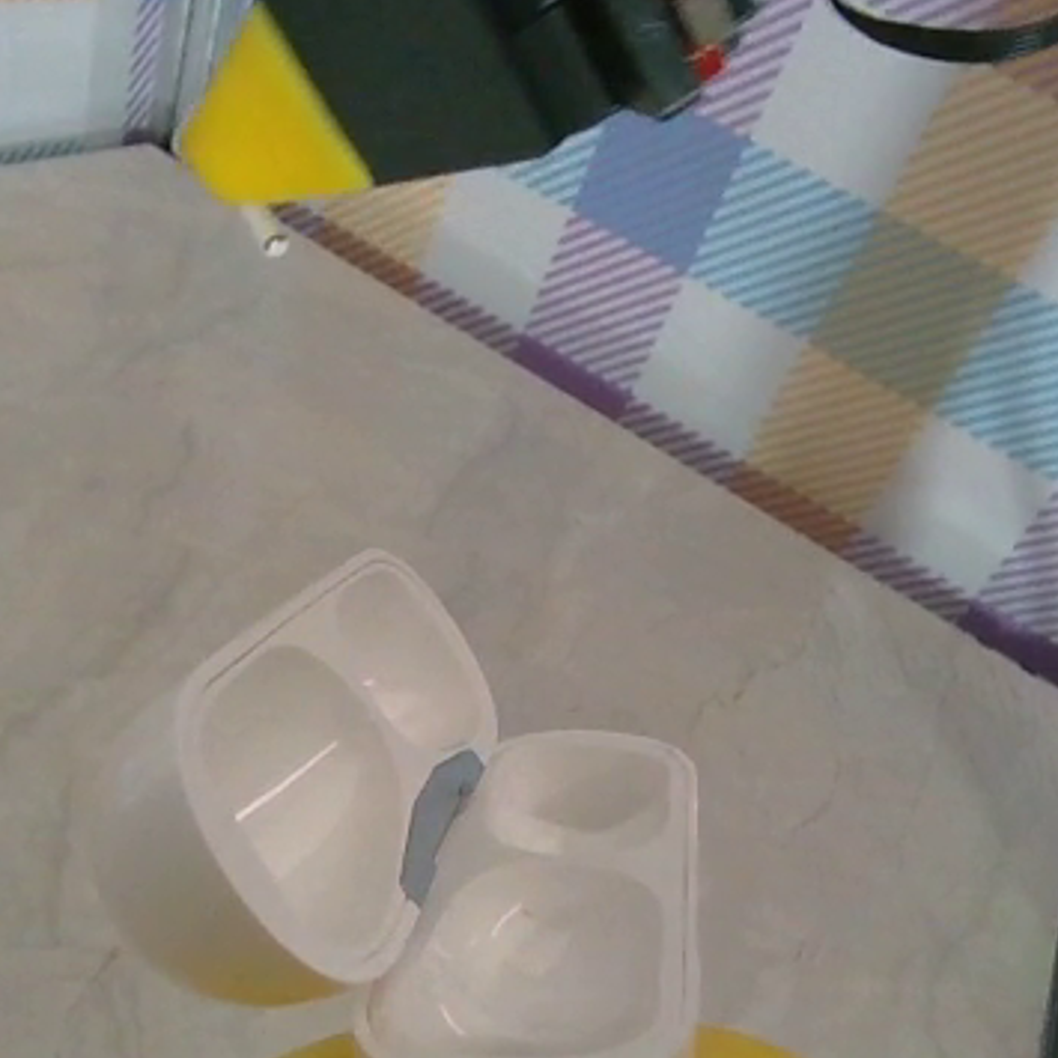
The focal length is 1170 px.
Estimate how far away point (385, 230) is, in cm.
82.7
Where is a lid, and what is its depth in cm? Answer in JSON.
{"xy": [251, 895], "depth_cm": 6.4}
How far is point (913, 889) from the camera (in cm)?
49.4
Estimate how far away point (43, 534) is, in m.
0.47
